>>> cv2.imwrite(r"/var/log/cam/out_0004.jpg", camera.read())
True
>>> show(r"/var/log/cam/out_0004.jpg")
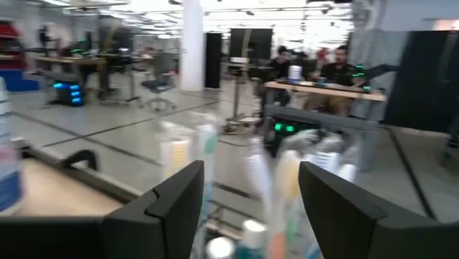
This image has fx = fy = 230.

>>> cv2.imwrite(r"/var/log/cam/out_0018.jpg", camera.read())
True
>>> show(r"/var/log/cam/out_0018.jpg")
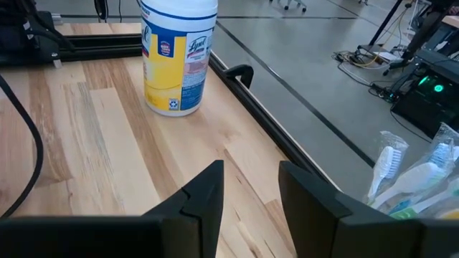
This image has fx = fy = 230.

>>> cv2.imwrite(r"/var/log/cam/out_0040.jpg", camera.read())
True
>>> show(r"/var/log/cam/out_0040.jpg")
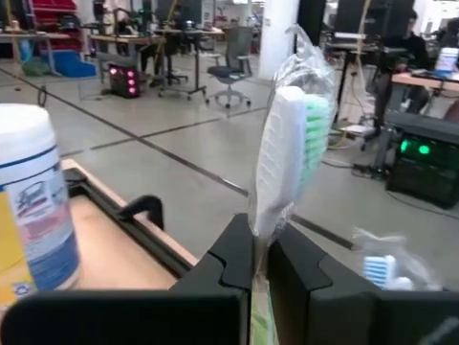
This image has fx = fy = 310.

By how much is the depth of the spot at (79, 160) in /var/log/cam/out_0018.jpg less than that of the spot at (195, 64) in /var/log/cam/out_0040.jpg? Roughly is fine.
14 ft

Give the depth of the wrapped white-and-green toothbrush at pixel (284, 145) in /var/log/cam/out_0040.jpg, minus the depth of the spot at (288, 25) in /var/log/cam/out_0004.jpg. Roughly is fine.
-15 ft

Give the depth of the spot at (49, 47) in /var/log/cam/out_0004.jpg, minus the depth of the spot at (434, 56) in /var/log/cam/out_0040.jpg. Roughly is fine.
8 ft

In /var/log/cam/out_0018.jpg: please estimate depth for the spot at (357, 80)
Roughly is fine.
about 9 ft

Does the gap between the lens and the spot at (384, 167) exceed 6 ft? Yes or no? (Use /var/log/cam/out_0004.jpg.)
yes

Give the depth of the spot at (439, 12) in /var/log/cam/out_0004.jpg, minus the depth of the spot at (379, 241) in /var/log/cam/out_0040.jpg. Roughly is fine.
12 ft

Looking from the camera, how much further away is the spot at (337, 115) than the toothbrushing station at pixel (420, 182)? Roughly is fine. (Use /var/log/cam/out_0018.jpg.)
about 6 ft

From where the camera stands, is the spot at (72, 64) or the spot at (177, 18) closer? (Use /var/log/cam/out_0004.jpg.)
the spot at (72, 64)

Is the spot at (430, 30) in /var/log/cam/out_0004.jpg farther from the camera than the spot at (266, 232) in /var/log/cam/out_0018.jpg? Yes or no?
yes

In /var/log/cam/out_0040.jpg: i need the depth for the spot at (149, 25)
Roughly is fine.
about 15 ft

